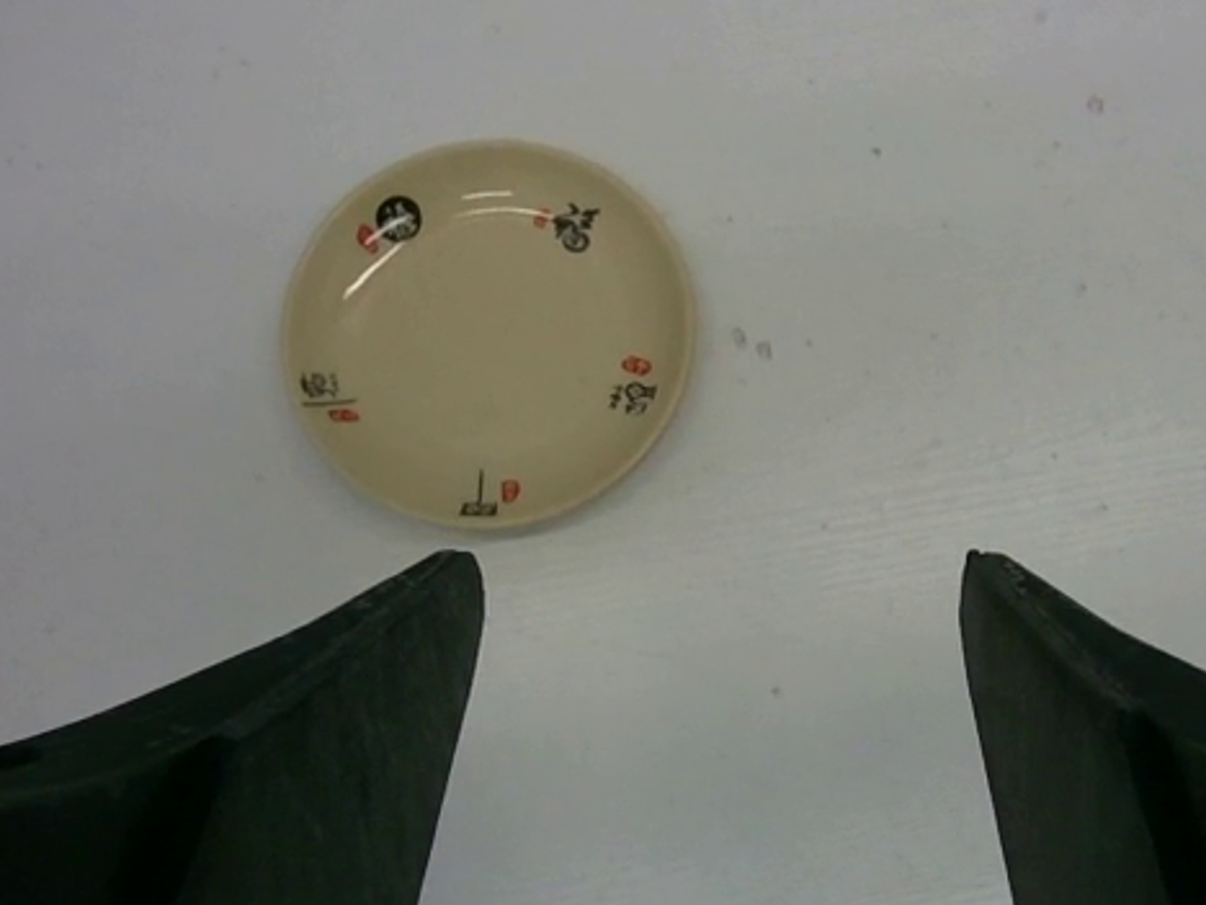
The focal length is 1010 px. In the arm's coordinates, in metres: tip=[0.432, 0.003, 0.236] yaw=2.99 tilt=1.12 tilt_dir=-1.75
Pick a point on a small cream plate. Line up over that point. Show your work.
Small cream plate: at (488, 323)
Going straight down, the gripper lands at: (715, 651)
Offset right in the picture ~ -0.087 m
Offset up in the picture ~ 0.122 m
Picture right, in the arm's axes = (cos(yaw), sin(yaw)) = (cos(2.99), sin(2.99)) = (-0.989, 0.151)
Picture up, in the arm's axes = (-sin(yaw), cos(yaw)) = (-0.151, -0.989)
Move = offset right * picture right + offset up * picture up = -0.087 * (-0.989, 0.151) + 0.122 * (-0.151, -0.989) = (0.068, -0.134) m
Target = tip + move = (0.432, 0.003) + (0.068, -0.134) = (0.500, -0.131) m
Distance to move = sqrt(0.068**2 + (-0.134)**2) = 0.150 m
Lined up before moving (within 0.02 m)? 0.150 >= 0.02, so no
